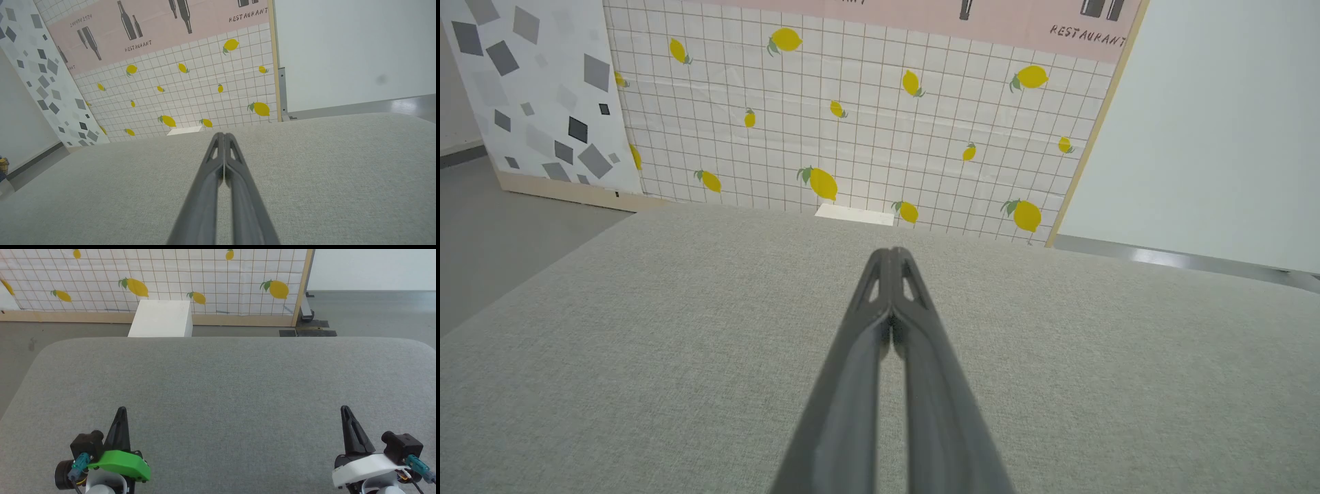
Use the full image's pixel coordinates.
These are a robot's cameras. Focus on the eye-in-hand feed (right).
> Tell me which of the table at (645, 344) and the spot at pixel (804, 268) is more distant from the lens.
The spot at pixel (804, 268), I'd say.
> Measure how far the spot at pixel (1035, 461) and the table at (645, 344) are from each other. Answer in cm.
The distance is about 27.8 cm.
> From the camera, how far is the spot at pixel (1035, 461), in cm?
It's about 19.9 cm away.
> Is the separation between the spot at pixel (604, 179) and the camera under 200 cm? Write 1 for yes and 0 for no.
1
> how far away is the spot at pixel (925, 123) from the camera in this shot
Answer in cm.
It's about 85.0 cm away.
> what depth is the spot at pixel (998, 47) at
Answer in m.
Somewhere near 0.759 m.
